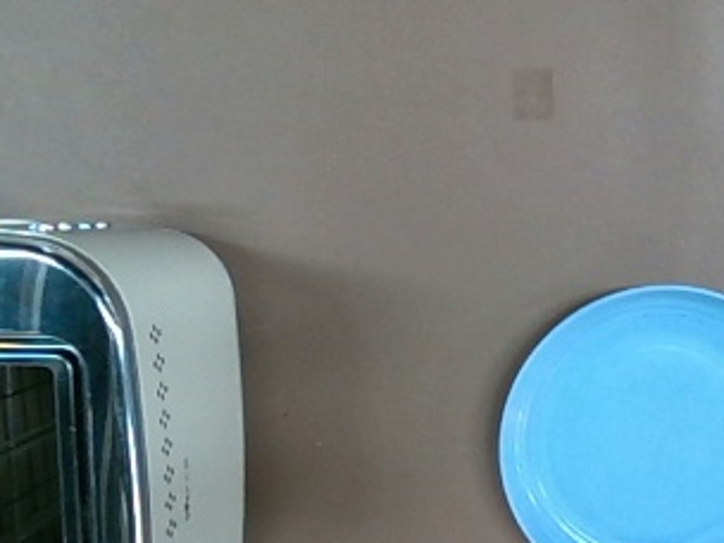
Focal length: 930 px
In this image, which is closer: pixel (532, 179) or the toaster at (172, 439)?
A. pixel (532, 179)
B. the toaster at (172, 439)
B. the toaster at (172, 439)

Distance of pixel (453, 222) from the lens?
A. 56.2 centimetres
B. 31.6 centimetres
A. 56.2 centimetres

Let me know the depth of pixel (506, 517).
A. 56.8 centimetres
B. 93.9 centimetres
A. 56.8 centimetres

